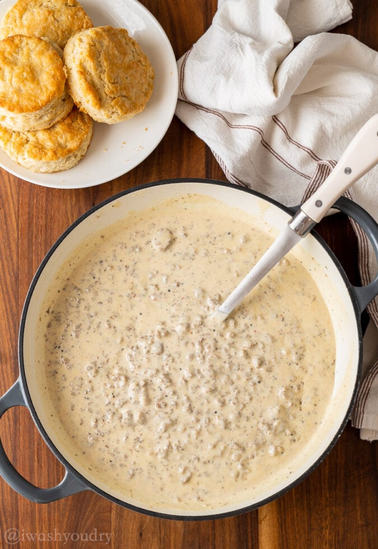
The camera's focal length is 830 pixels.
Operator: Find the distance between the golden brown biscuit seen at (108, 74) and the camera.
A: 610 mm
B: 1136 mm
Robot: A
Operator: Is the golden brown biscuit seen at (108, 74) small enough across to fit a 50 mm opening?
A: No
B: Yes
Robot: A
